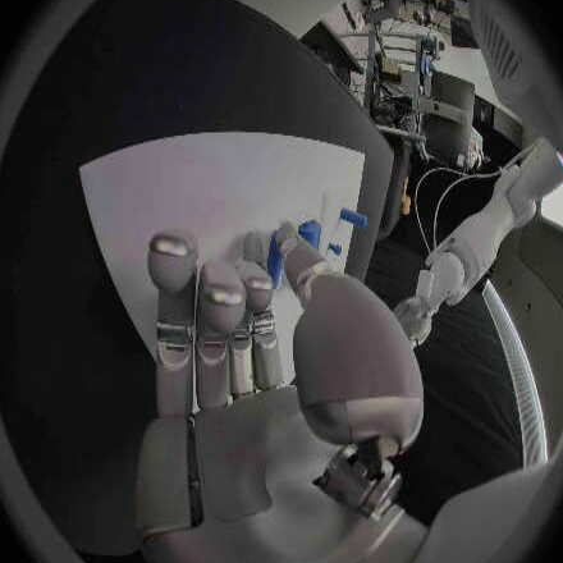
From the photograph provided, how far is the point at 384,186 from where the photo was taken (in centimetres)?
51.4

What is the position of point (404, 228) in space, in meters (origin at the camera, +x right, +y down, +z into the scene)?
(2.265, -0.798, 2.634)

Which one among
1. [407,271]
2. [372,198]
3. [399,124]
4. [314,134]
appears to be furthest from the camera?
[407,271]

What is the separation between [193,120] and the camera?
0.266ft

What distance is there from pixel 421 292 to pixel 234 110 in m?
0.416

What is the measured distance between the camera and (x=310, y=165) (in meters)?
0.176

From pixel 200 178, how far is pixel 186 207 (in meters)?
0.018

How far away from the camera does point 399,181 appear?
44.18 inches

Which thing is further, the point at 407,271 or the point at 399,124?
the point at 407,271

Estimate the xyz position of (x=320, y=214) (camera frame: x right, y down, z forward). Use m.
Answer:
(0.053, -0.073, 0.222)

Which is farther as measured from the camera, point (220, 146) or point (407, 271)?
point (407, 271)

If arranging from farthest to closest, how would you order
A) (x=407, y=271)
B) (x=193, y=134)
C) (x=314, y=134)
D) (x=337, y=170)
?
(x=407, y=271) → (x=337, y=170) → (x=314, y=134) → (x=193, y=134)

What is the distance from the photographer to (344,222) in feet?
0.989

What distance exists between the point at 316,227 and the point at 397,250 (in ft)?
9.743

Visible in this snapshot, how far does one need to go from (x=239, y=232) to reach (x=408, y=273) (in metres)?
2.583

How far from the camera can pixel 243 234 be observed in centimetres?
14.2

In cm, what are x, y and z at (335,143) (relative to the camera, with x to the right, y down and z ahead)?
(7.4, -15.1, 20.1)

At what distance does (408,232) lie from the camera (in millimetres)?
2606

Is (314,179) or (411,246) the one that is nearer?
(314,179)

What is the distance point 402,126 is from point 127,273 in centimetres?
180.1

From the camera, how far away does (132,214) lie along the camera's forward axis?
73 millimetres

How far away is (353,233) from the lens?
0.377 meters

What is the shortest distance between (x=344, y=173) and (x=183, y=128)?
9.36 inches
